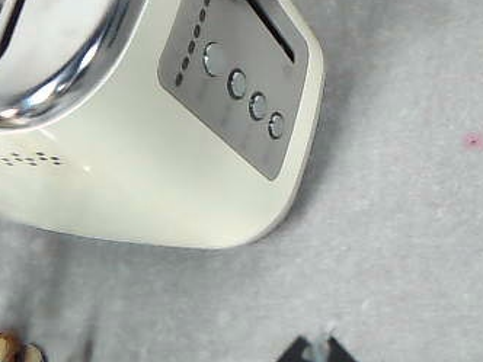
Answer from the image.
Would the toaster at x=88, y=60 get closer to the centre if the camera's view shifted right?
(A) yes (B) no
(B) no
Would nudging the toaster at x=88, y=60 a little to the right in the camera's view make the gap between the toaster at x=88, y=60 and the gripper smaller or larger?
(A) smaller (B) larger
(A) smaller
